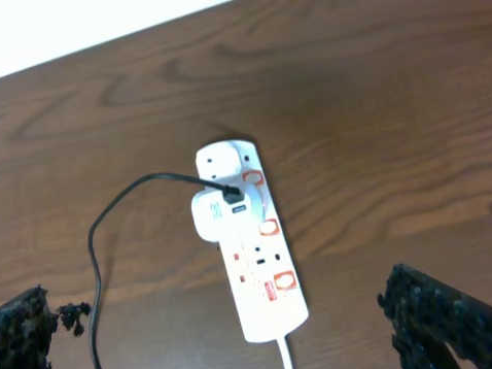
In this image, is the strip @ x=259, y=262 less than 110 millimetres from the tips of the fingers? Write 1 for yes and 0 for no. 0
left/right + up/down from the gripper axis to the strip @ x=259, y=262 right by 54 millimetres, down by 139 millimetres
